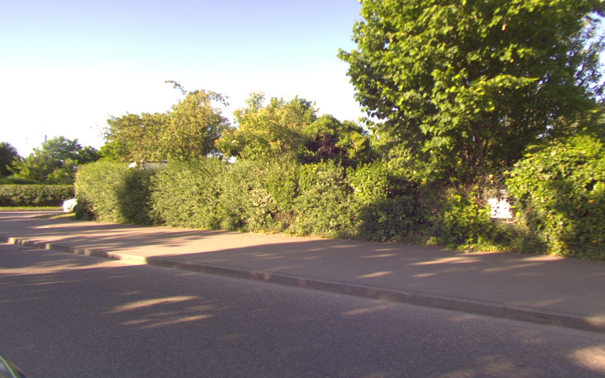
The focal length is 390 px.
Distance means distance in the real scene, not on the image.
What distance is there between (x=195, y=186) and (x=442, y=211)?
7.73m

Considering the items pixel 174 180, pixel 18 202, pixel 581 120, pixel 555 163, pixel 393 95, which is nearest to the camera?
pixel 555 163

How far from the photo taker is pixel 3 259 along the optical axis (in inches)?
322

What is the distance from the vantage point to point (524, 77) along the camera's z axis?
6527 mm

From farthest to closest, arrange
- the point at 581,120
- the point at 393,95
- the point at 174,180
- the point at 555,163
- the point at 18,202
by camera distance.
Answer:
the point at 18,202 > the point at 174,180 > the point at 581,120 > the point at 393,95 > the point at 555,163

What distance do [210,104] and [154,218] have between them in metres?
4.61

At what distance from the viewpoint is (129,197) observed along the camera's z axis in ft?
47.6

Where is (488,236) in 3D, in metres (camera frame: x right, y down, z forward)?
(3.73, 0.92, 7.63)

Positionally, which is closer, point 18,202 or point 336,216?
point 336,216

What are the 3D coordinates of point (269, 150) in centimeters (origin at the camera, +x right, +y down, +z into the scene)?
(-96, -110, 1159)

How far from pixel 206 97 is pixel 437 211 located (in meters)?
7.41

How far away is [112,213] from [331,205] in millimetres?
10053

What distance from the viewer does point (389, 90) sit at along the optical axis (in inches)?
303

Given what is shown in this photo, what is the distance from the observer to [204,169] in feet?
40.7

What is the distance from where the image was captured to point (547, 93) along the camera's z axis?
786 centimetres

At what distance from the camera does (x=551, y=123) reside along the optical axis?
9024 millimetres

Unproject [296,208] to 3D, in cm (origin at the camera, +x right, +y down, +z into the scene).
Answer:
(-15, 53, 1100)

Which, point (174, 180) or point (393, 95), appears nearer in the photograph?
point (393, 95)

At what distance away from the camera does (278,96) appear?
1172cm

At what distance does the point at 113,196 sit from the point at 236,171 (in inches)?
252

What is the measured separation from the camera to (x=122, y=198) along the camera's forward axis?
14.7 metres

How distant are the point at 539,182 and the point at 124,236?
31.6 feet

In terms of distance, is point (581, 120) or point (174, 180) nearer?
point (581, 120)
